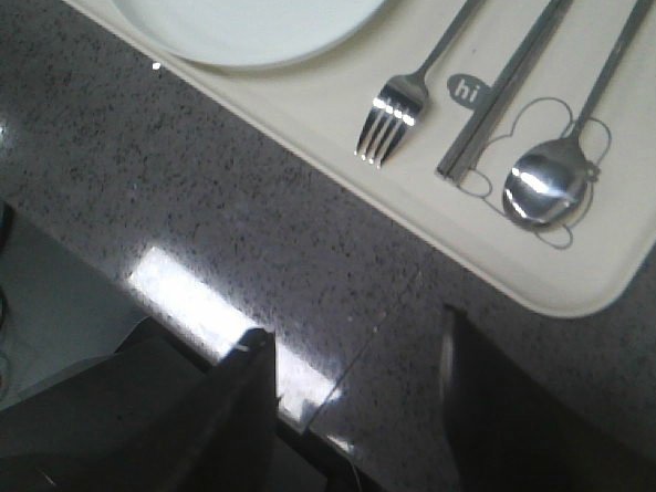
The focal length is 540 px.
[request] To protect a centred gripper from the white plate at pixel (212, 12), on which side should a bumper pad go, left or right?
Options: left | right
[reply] left
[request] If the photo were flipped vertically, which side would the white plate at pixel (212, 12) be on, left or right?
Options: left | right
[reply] left
